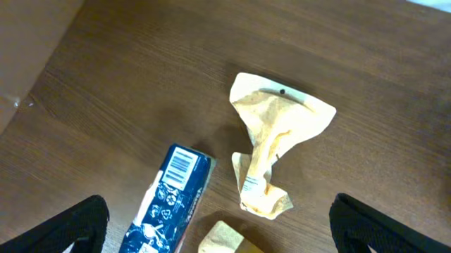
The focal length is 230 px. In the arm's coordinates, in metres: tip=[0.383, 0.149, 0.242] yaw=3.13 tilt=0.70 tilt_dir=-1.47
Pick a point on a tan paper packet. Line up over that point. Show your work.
Tan paper packet: at (285, 116)
Where the gripper would land: (239, 190)
Offset right in the image ≈ 0.062 m
Offset up in the image ≈ 0.096 m
Image right, in the arm's axes = (cos(yaw), sin(yaw)) = (cos(3.13), sin(3.13)) = (-1.000, 0.012)
Image up, in the arm's axes = (-sin(yaw), cos(yaw)) = (-0.012, -1.000)
Move = offset right · image right + offset up · image up = 0.062 · (-1.000, 0.012) + 0.096 · (-0.012, -1.000) = (-0.063, -0.095) m
Goal = tip + move = (0.383, 0.149) + (-0.063, -0.095) = (0.320, 0.054) m
Length of the move = √((-0.063)² + (-0.095)²) = 0.114 m
Lined up before moving (within 0.02 m)? 0.114 ≥ 0.02, so no
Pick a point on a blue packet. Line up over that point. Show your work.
Blue packet: at (156, 232)
Where the gripper would land: (239, 190)
Offset right in the image ≈ -0.098 m
Offset up in the image ≈ -0.049 m
Image right, in the arm's axes = (cos(yaw), sin(yaw)) = (cos(3.13), sin(3.13)) = (-1.000, 0.012)
Image up, in the arm's axes = (-sin(yaw), cos(yaw)) = (-0.012, -1.000)
Move = offset right · image right + offset up · image up = -0.098 · (-1.000, 0.012) + (-0.049) · (-0.012, -1.000) = (0.099, 0.048) m
Goal = tip + move = (0.383, 0.149) + (0.099, 0.048) = (0.482, 0.197) m
Length of the move = √(0.099² + 0.048²) = 0.110 m
Lined up before moving (within 0.02 m)? 0.110 ≥ 0.02, so no
